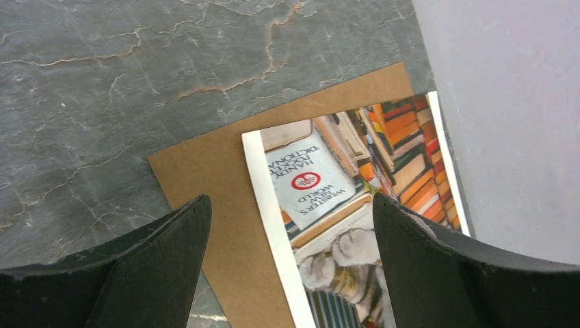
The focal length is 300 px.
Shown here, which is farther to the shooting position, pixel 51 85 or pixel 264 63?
pixel 264 63

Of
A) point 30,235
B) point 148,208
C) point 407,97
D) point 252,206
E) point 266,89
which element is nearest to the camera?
point 30,235

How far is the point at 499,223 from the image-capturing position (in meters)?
0.420

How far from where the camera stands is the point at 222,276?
0.170 meters

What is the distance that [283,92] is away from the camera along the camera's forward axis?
219mm

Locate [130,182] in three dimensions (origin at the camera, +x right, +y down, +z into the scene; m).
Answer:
(-0.082, 0.008, 0.147)

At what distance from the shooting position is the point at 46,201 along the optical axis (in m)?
0.126

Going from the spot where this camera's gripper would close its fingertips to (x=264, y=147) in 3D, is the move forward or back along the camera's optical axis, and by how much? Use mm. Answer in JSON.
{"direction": "forward", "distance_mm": 50}

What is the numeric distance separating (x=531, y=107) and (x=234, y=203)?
0.389 metres

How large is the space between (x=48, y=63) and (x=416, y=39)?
1.222ft

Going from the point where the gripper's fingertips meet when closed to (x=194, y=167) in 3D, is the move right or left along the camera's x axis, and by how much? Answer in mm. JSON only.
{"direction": "left", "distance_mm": 55}

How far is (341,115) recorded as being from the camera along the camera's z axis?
0.256m

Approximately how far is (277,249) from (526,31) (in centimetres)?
39.0

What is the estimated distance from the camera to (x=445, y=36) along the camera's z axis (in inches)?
16.10

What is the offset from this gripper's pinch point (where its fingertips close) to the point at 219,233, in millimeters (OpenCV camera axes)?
(-42, 21, 23)

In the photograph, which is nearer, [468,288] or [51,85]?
[468,288]

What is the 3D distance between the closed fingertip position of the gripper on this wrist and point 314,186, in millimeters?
77

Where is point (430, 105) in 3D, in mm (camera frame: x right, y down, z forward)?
(168, -74, 364)

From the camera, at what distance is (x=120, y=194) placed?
144 mm

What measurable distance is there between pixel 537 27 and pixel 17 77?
0.471m

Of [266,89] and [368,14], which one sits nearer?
[266,89]

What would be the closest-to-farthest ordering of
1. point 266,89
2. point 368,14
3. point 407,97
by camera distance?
1. point 266,89
2. point 368,14
3. point 407,97

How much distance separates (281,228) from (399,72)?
0.232 m

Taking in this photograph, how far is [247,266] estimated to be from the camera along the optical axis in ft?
0.591

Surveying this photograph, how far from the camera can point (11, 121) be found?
12.3cm

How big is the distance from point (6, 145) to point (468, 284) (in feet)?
0.563

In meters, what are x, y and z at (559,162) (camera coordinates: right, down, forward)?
(0.323, -0.004, 0.358)
